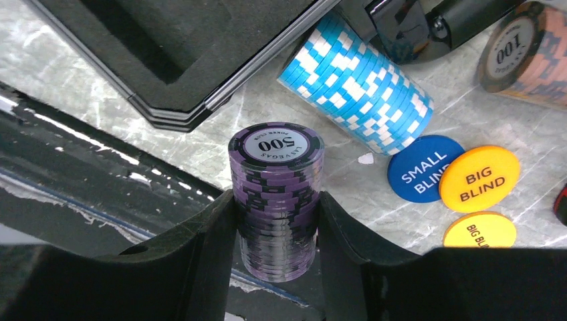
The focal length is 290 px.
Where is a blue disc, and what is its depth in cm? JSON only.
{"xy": [418, 165], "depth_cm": 18.2}
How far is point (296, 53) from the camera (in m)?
0.121
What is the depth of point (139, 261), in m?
0.052
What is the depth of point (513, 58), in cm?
12.6
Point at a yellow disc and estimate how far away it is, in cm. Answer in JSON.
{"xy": [481, 175], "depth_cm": 17.8}
